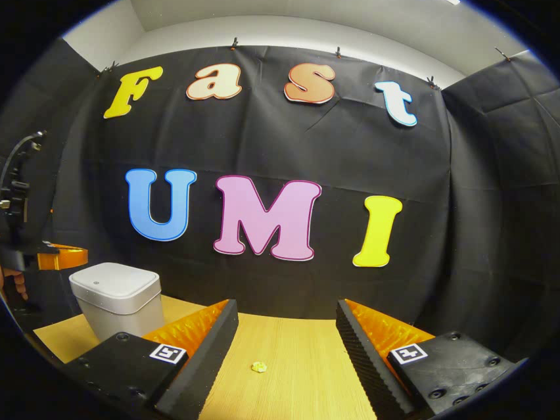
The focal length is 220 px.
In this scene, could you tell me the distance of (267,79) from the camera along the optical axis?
2.378 feet

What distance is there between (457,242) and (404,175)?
1.335ft

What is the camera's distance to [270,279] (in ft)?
2.46

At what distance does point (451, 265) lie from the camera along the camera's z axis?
656 mm

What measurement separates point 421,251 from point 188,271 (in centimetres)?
96.2

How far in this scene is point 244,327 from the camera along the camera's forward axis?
0.66 m

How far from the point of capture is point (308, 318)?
75.4 cm

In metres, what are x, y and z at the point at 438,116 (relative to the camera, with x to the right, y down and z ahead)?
(0.759, -0.509, 0.698)

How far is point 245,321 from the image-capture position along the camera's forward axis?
2.339 feet

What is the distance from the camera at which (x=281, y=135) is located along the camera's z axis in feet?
2.37

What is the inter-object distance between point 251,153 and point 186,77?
21.67 inches

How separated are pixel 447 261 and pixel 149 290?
3.588 feet

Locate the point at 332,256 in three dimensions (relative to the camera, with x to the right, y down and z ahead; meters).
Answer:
(0.191, 0.193, 0.737)

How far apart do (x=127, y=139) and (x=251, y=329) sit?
1.02m

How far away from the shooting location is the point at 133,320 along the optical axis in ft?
1.02

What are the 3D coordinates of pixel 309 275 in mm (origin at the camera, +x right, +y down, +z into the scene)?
(111, 277, 744)

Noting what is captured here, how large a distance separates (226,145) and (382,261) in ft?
2.55

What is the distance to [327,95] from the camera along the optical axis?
0.72 metres
